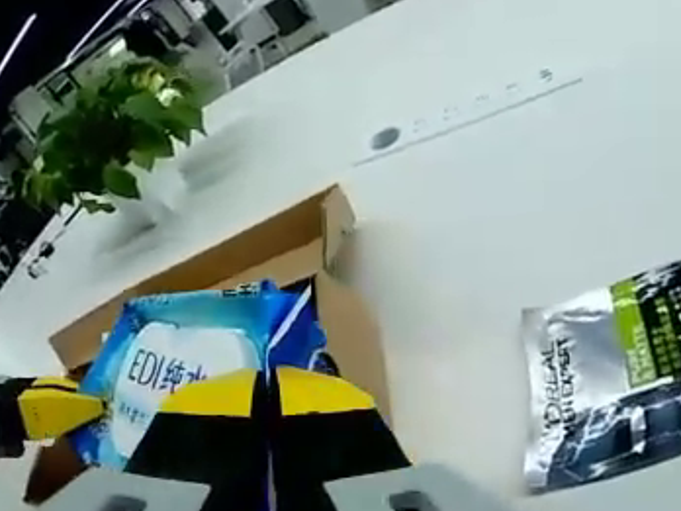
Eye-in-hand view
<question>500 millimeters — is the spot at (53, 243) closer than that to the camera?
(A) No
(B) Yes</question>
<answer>A</answer>
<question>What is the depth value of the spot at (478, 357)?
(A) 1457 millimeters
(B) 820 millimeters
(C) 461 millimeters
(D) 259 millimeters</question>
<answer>D</answer>
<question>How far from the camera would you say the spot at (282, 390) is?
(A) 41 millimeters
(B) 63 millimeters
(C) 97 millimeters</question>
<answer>C</answer>
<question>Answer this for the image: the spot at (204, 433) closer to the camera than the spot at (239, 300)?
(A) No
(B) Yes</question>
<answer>B</answer>
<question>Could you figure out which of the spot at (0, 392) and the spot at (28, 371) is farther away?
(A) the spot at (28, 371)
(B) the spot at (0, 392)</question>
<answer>A</answer>
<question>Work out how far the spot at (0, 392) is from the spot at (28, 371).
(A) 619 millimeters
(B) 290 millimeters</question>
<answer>A</answer>
